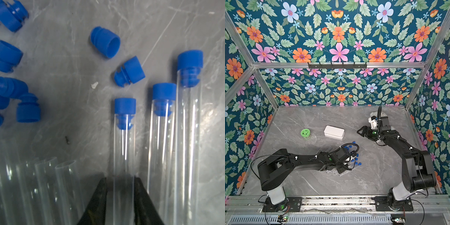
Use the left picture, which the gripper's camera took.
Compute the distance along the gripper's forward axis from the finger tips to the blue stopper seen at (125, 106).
0.017m.
